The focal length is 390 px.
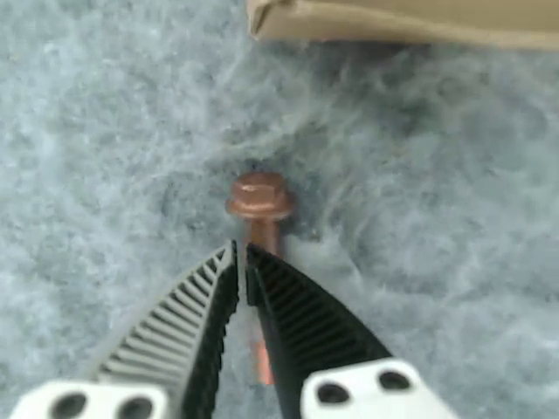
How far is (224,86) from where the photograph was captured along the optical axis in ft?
0.38

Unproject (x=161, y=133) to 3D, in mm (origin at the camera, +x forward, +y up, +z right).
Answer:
(116, 23, -35)

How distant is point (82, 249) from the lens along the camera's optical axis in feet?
0.40

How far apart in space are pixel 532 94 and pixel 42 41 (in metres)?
0.15

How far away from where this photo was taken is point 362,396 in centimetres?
6.9

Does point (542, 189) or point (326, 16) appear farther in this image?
point (542, 189)

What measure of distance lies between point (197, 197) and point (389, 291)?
75 millimetres

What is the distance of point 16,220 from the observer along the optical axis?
0.12 m

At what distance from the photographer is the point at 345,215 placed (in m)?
0.13

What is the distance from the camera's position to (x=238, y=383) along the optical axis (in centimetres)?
14.2

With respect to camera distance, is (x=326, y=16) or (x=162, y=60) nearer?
(x=326, y=16)

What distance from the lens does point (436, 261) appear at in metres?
0.14

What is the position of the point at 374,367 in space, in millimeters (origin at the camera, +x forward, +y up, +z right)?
(76, -30, 18)

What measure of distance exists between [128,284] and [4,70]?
70 mm

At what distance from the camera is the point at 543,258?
147mm

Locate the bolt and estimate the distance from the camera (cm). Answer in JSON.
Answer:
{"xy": [260, 198], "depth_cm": 11.8}

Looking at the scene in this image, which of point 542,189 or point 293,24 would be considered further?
point 542,189

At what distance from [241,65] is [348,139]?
0.04m
